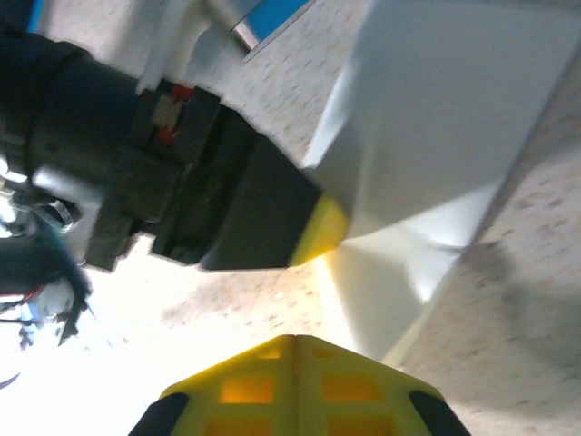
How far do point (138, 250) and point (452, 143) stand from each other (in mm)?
245

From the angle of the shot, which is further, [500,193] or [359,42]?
[359,42]

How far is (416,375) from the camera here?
15.3cm

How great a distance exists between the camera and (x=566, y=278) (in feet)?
0.411

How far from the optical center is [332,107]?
189 mm

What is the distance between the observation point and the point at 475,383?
13.9 centimetres

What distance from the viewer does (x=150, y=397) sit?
26.5 cm

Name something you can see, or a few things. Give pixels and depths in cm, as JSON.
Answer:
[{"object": "paper", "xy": [445, 137], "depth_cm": 15.4}]

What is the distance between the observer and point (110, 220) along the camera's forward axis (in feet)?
0.358

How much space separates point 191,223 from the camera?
13.7 cm

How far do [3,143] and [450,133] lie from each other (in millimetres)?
168

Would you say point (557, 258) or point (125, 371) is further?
point (125, 371)

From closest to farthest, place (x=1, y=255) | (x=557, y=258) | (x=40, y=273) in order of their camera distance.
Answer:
(x=557, y=258) < (x=1, y=255) < (x=40, y=273)

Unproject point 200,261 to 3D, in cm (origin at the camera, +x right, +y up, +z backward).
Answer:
(-3.7, -1.6, -14.3)

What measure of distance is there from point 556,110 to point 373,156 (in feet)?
0.240

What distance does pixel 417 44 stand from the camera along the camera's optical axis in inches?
6.46

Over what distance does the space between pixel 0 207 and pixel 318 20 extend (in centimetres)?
50.5

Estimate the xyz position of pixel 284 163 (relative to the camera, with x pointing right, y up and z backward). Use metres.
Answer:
(-0.003, 0.022, -0.135)
